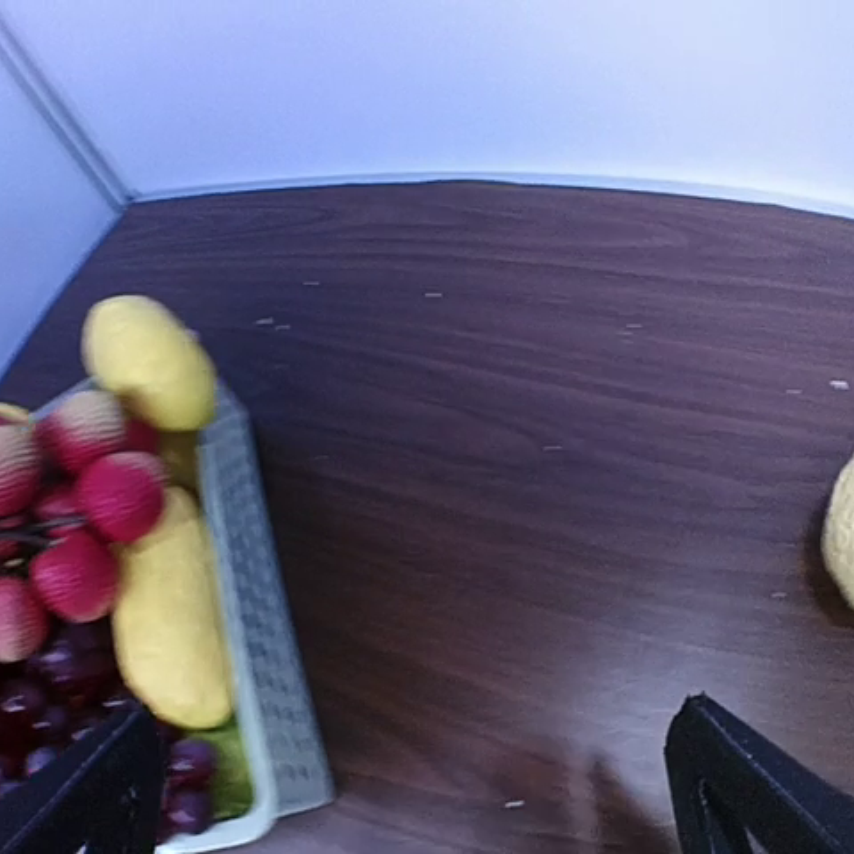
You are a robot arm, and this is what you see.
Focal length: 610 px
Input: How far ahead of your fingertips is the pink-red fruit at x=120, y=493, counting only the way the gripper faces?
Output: 13.1 centimeters ahead.
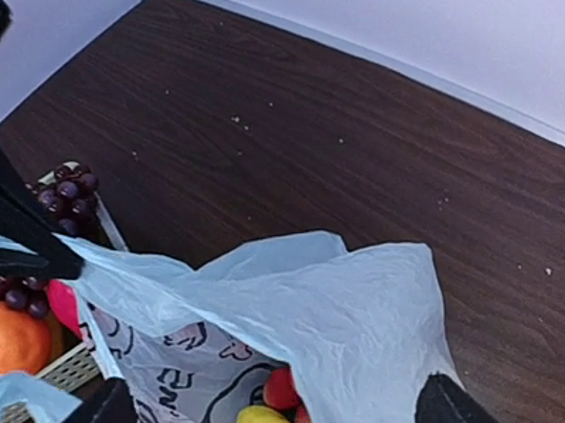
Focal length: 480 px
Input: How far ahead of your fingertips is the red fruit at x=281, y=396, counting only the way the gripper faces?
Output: 19.2 centimeters ahead.
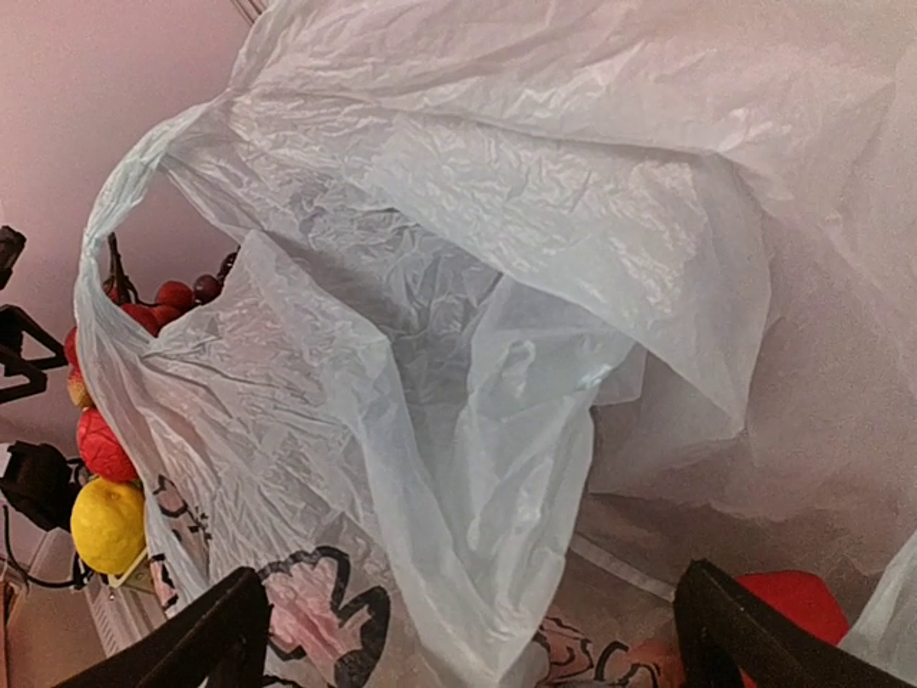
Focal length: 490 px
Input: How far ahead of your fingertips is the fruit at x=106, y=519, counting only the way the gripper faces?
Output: 13.5 centimeters ahead.
